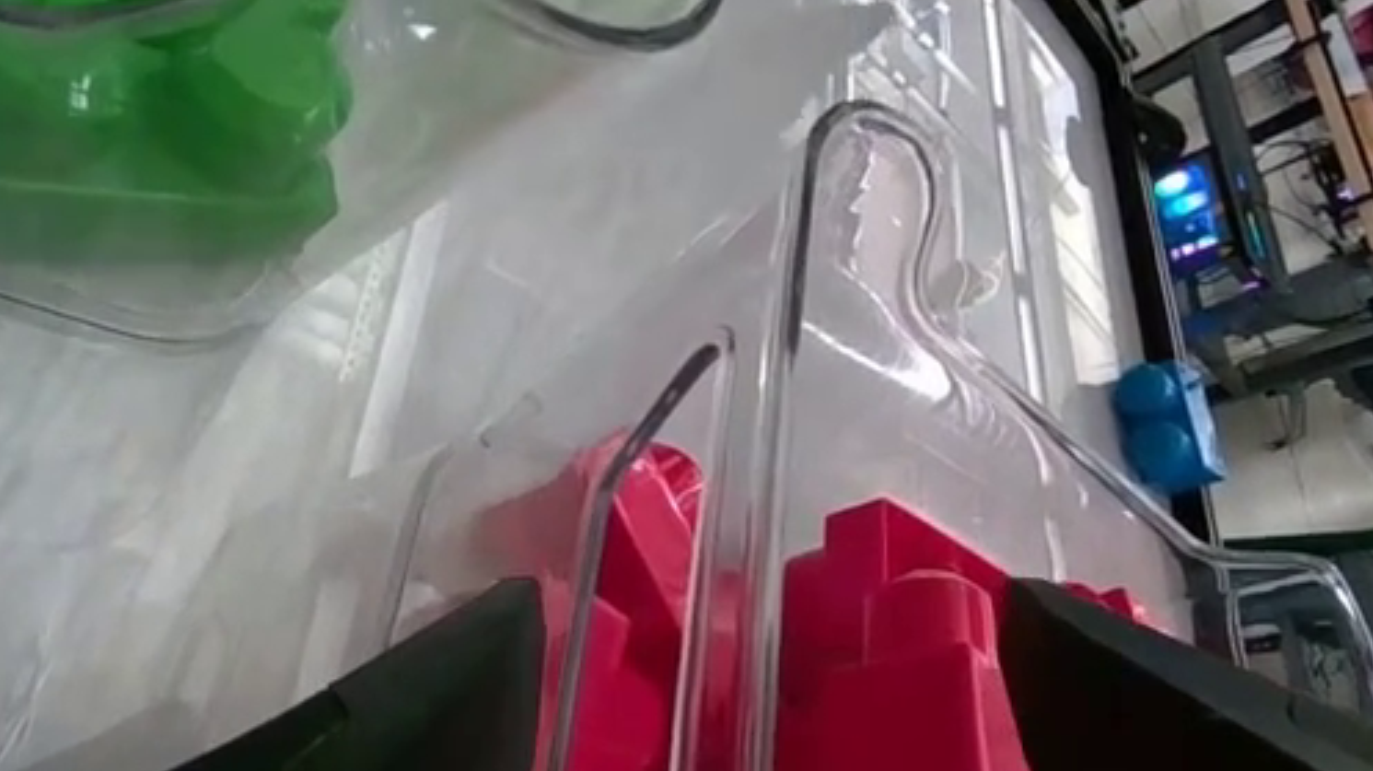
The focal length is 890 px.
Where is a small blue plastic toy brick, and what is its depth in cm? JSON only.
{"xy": [1167, 429], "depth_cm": 47.1}
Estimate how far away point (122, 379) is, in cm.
14.9
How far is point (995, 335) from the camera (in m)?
0.411
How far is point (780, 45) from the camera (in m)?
0.347
